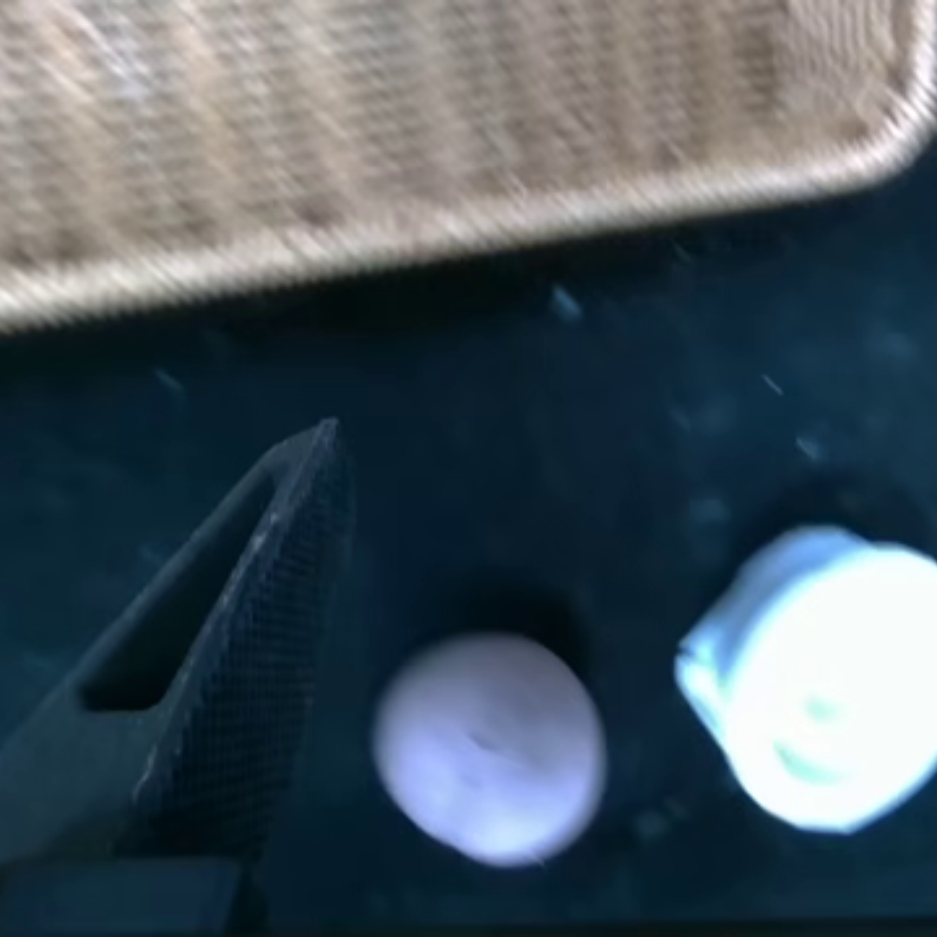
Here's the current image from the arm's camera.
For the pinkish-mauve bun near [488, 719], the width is 74mm.
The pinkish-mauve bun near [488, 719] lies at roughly 243mm from the camera.
